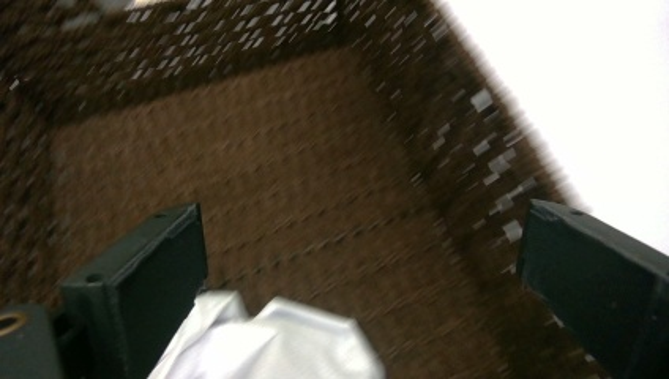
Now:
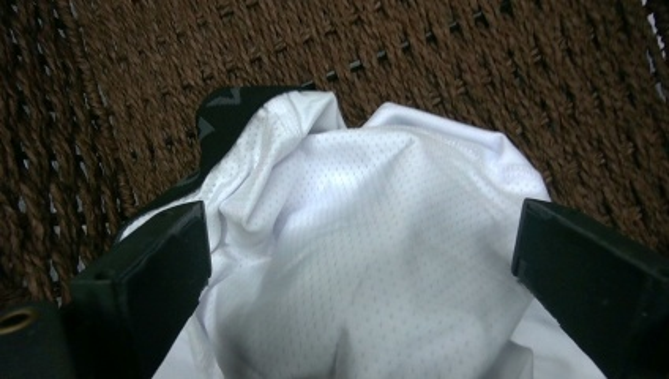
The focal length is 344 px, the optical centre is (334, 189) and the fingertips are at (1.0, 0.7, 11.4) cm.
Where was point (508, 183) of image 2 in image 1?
[348, 363]
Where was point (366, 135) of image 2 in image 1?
[248, 329]
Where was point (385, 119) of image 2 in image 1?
[270, 312]
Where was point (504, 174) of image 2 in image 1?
[345, 355]
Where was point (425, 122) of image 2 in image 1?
[297, 314]
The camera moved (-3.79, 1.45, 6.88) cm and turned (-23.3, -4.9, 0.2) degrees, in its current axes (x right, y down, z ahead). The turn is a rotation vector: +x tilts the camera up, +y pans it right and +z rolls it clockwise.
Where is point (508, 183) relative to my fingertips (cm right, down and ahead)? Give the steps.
Match in image 1: (348, 363)
Lens distortion: small
Without the rotation = (348, 363) rotated by (23.3, 4.9, -0.2) degrees = (375, 211)
Disparity in x = 375 − 508 = -133 px
Pixels from centre = 375 − 334 = 41 px
Depth = (focal length × move right − pixels from centre × move ahead) ÷ disparity = (344 × (-3.79) − 41 × 6.88) ÷ (-133) = (-1303.76 − 282.08) ÷ (-133) = -1585.84 ÷ (-133) = 11.9 cm
Right of the camera = (x − centre x) × depth ÷ focal length = (508 − 334) × 11.9 ÷ 344 = 6.0 cm
Down from the camera = (y − centre y) × depth ÷ focal length = (183 − 189) × 11.9 ÷ 344 = -0.2 cm
From the fingertips = (right, down, depth) − fingertips = (6.0, -0.2, 11.9) − (1.0, 0.7, 11.4) = (5.0, -0.9, 0.5) cm
Between the fingers? no
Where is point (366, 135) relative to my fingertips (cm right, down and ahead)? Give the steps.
Match in image 1: (248, 329)
Lens distortion: small
Without the rotation = (248, 329) rotated by (23.3, 4.9, -0.2) degrees = (284, 181)
Disparity in x = 284 − 366 = -82 px
Pixels from centre = 284 − 334 = -50 px
Depth = (focal length × move right − pixels from centre × move ahead) ÷ disparity = (344 × (-3.79) − (-50) × 6.88) ÷ (-82) = (-1303.76 − (-344)) ÷ (-82) = -959.76 ÷ (-82) = 11.7 cm
Right of the camera = (x − centre x) × depth ÷ focal length = (366 − 334) × 11.7 ÷ 344 = 1.1 cm
Down from the camera = (y − centre y) × depth ÷ focal length = (135 − 189) × 11.7 ÷ 344 = -1.8 cm
From the fingertips = (right, down, depth) − fingertips = (1.1, -1.8, 11.7) − (1.0, 0.7, 11.4) = (0.1, -2.5, 0.3) cm
Between the fingers? no
